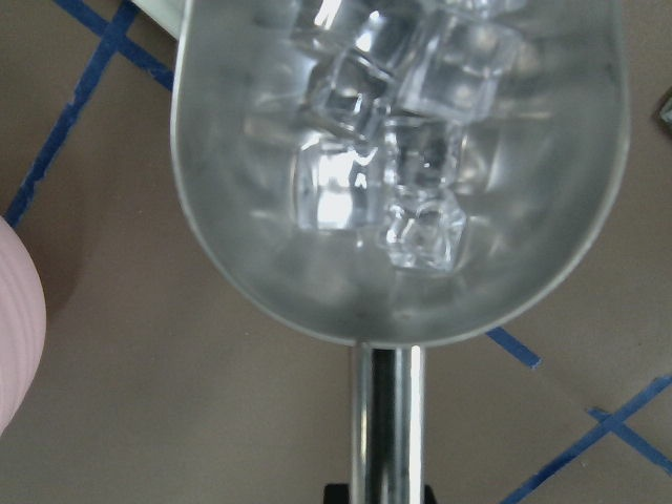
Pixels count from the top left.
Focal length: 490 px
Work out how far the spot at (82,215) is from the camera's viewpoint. 30.8 cm
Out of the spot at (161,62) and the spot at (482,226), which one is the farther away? The spot at (161,62)
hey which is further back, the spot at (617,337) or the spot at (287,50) The spot at (617,337)
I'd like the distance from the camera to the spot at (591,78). 14.4 cm
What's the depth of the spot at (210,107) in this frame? 14.5 cm
